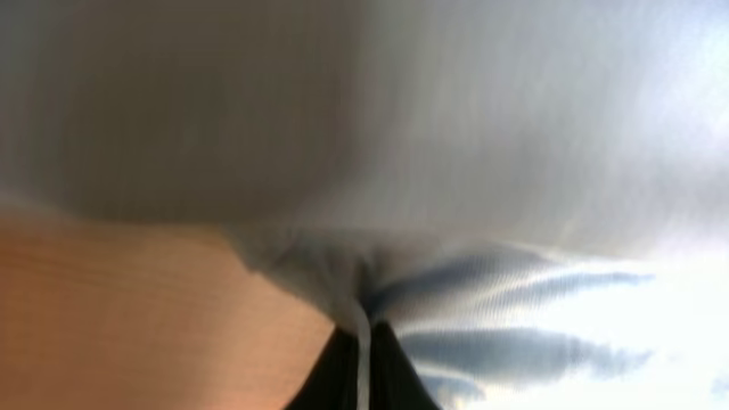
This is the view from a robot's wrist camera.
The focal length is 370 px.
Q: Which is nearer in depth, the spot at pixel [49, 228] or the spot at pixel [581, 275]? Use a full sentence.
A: Depth-wise, of the spot at pixel [49, 228] and the spot at pixel [581, 275], the nearer is the spot at pixel [49, 228].
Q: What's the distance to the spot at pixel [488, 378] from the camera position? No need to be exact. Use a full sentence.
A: The distance between the lens and the spot at pixel [488, 378] is 12 centimetres.
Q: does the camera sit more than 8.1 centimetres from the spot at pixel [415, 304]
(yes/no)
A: yes
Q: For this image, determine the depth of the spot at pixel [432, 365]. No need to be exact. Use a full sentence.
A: The spot at pixel [432, 365] has a depth from the camera of 12 centimetres.
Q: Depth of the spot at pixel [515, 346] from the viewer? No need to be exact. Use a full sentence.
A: The depth at the spot at pixel [515, 346] is 12 centimetres.
